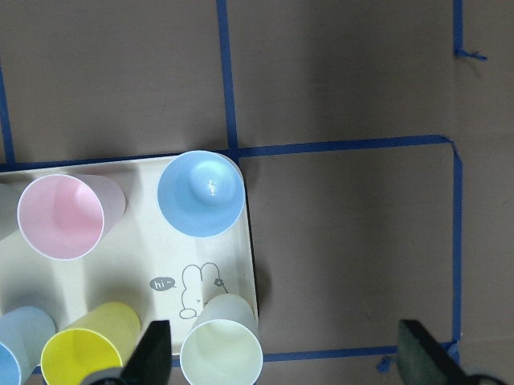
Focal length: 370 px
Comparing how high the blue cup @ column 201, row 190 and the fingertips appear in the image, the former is higher.
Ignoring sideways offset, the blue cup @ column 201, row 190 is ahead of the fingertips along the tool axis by 24.8 centimetres.
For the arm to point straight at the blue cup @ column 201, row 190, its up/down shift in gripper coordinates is 3.4 centimetres up.
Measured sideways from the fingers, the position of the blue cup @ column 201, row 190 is 7.7 centimetres left.
